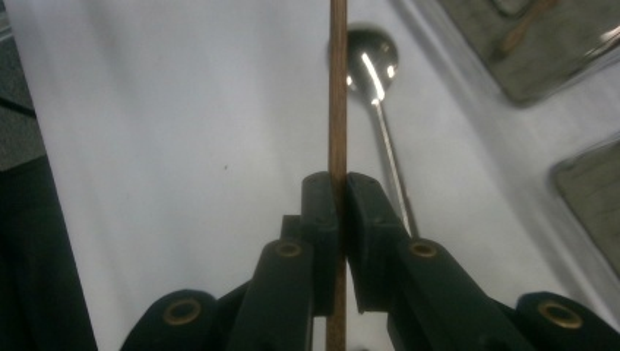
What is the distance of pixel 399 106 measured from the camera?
0.17 metres

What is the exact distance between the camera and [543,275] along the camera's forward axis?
150mm

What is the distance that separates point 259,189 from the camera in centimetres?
16.5

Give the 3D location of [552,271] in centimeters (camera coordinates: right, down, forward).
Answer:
(11.5, 4.6, 15.0)

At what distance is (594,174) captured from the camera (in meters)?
0.16

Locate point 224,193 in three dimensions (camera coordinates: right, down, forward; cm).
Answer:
(-4.4, 0.9, 16.5)

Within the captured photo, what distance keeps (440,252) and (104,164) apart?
0.17 meters

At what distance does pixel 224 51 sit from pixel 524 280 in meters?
0.20

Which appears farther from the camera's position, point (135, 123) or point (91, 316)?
point (135, 123)

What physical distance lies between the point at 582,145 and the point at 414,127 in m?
0.09

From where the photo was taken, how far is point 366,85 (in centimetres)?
17.5

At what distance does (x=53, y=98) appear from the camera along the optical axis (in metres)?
0.18

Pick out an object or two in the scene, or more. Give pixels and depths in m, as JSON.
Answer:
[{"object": "chopstick", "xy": [337, 95], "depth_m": 0.089}]

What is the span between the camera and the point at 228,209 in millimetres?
163

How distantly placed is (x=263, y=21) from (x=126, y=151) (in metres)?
0.11

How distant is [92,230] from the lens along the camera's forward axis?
0.16 meters

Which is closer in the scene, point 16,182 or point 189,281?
point 189,281

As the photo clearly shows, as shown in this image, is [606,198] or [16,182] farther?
[16,182]
